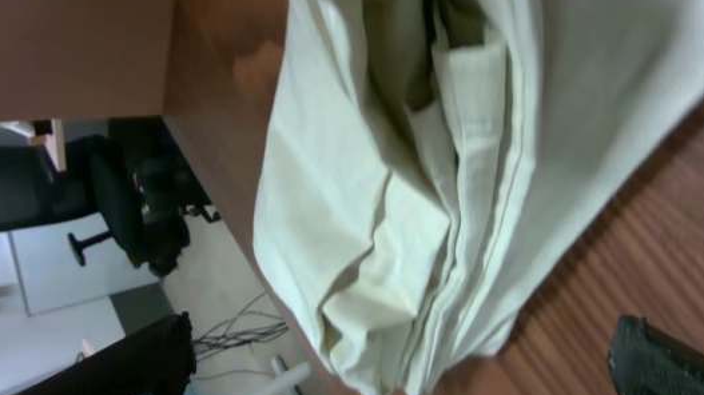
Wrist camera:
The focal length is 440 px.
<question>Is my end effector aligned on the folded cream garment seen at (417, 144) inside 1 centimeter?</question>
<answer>No.</answer>
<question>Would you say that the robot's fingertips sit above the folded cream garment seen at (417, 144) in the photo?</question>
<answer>No.</answer>
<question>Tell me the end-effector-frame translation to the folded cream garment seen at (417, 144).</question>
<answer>Right 0.5 centimeters / up 2.6 centimeters / forward 5.2 centimeters.</answer>
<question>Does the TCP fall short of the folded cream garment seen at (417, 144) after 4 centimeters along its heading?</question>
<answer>Yes.</answer>
